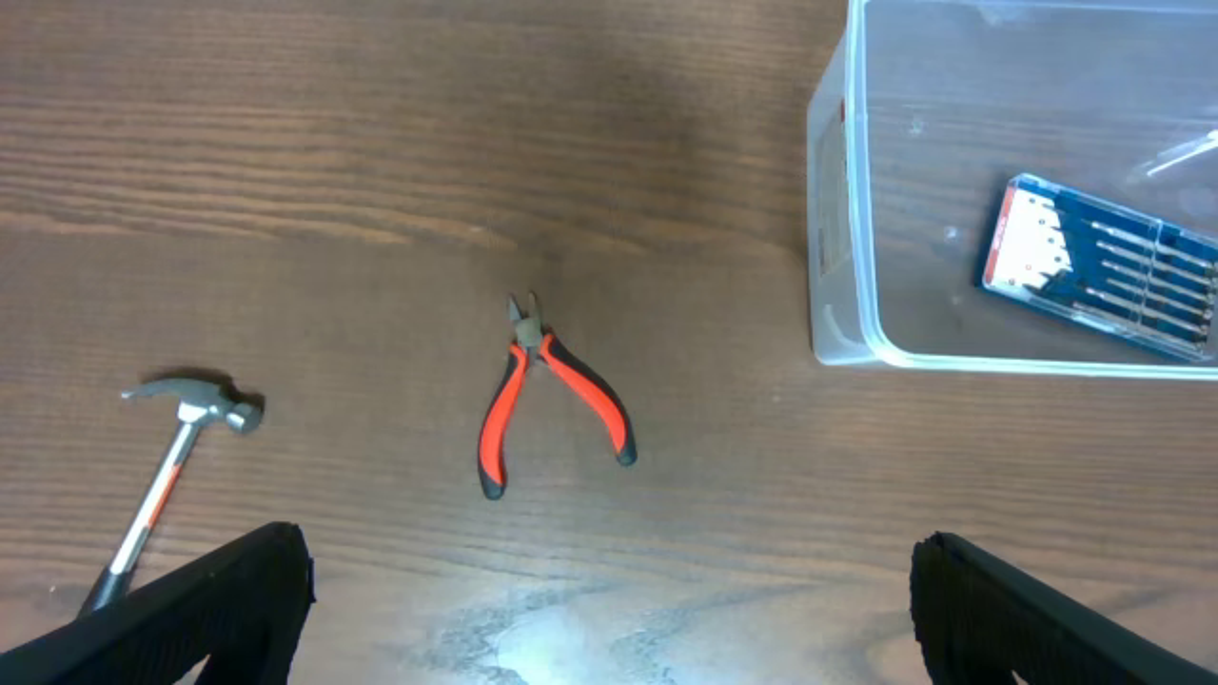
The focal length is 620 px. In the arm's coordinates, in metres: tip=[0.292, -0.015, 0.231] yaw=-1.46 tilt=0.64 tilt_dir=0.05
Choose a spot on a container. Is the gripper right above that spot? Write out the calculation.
Container: pixel (979, 94)
Spot straight below the gripper: (590, 487)
Offset right in the picture ≈ 0.236 m
Offset up in the picture ≈ 0.236 m
Picture right, in the arm's axes = (cos(yaw), sin(yaw)) = (cos(-1.46), sin(-1.46)) = (0.111, -0.994)
Picture up, in the arm's axes = (-sin(yaw), cos(yaw)) = (0.994, 0.111)
Move = offset right * picture right + offset up * picture up = 0.236 * (0.111, -0.994) + 0.236 * (0.994, 0.111) = (0.261, -0.208) m
Target = tip + move = (0.292, -0.015) + (0.261, -0.208) = (0.553, -0.223) m
Distance to move = sqrt(0.261^2 + (-0.208)^2) = 0.334 m
Lined up (within 0.02 m)? 0.334 >= 0.02, so no
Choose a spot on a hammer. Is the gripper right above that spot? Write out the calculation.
Hammer: pixel (204, 408)
Spot straight below the gripper: (590, 487)
Offset right in the picture ≈ -0.202 m
Offset up in the picture ≈ 0.040 m
Picture right, in the arm's axes = (cos(yaw), sin(yaw)) = (cos(-1.46), sin(-1.46)) = (0.111, -0.994)
Picture up, in the arm's axes = (-sin(yaw), cos(yaw)) = (0.994, 0.111)
Move = offset right * picture right + offset up * picture up = -0.202 * (0.111, -0.994) + 0.040 * (0.994, 0.111) = (0.017, 0.205) m
Target = tip + move = (0.292, -0.015) + (0.017, 0.205) = (0.309, 0.190) m
Distance to move = sqrt(0.017^2 + 0.205^2) = 0.206 m
Lined up (within 0.02 m)? 0.206 >= 0.02, so no
